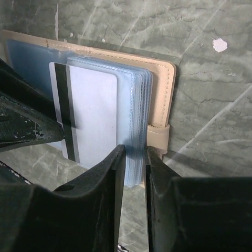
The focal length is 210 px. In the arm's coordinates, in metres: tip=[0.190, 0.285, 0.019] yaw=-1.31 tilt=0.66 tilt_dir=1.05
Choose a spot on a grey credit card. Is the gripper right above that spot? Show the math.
Grey credit card: pixel (93, 116)
Where the gripper would land: (138, 147)
Error right in the picture ≈ -0.032 m
Error up in the picture ≈ 0.021 m
Picture right, in the arm's axes = (cos(yaw), sin(yaw)) = (cos(-1.31), sin(-1.31)) = (0.258, -0.966)
Picture up, in the arm's axes = (-sin(yaw), cos(yaw)) = (0.966, 0.258)
Move = error right · picture right + error up · picture up = -0.032 · (0.258, -0.966) + 0.021 · (0.966, 0.258) = (0.012, 0.036) m
New position = tip + move = (0.190, 0.285) + (0.012, 0.036) = (0.202, 0.321) m
Distance to move = √(0.012² + 0.036²) = 0.038 m
Lined up (within 0.02 m)? 0.038 ≥ 0.02, so no
